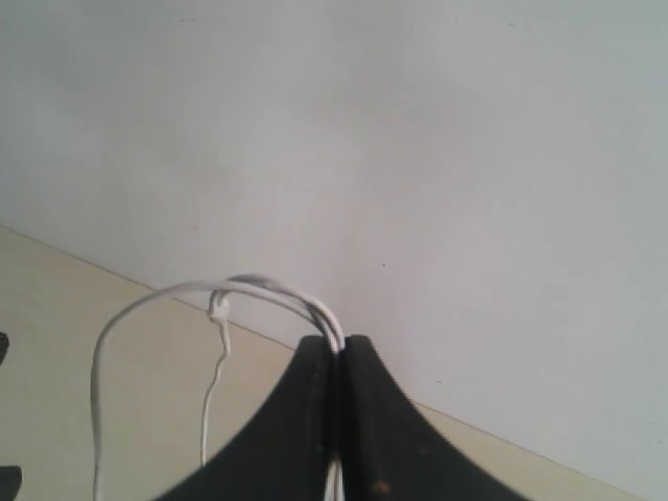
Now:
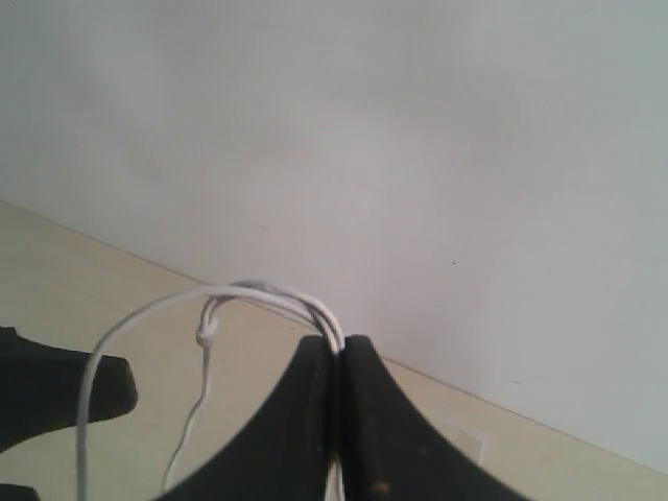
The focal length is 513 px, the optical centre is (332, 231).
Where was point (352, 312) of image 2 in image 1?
[284, 313]
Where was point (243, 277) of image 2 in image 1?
[175, 275]
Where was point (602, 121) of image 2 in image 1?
[520, 132]
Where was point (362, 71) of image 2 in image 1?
[295, 71]
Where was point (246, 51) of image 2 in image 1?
[179, 44]
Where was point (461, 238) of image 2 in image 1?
[390, 241]
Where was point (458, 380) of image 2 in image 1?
hidden
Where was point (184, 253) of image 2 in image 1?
[113, 249]
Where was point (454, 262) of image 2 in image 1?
[383, 264]
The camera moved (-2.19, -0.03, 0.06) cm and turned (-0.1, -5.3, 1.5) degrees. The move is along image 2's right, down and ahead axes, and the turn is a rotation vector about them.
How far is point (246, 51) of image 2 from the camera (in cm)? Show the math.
Same point in image 1: (179, 44)
Lens distortion: small
Without the rotation = (179, 44) rotated by (0.1, 5.3, -1.5) degrees = (225, 51)
Shift in x = 225 - 246 = -21 px
Pixels from centre = 225 - 332 = -107 px
Depth = (focal length · move right - pixels from centre · move ahead) / shift = (513 · (-2.19) - (-107) · 0.06) / (-21) = (-1123.47 - (-6.42)) / (-21) = -1117.05 / (-21) = 53.2 cm
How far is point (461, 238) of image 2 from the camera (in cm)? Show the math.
Same point in image 1: (390, 241)
Lens distortion: small
Without the rotation = (390, 241) rotated by (0.1, 5.3, -1.5) degrees = (439, 238)
Shift in x = 439 - 461 = -22 px
Pixels from centre = 439 - 332 = 107 px
Depth = (focal length · move right - pixels from centre · move ahead) / shift = (513 · (-2.19) - 107 · 0.06) / (-22) = (-1123.47 - 6.42) / (-22) = -1129.89 / (-22) = 51.4 cm
